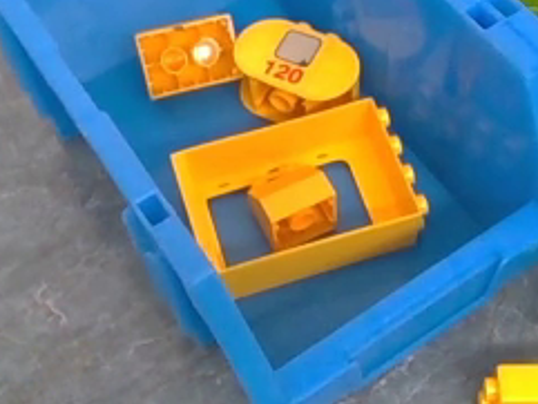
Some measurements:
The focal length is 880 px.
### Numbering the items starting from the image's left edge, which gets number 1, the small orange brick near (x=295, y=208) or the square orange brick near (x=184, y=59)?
the square orange brick

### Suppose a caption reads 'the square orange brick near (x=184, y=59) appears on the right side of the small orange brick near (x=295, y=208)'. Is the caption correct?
no

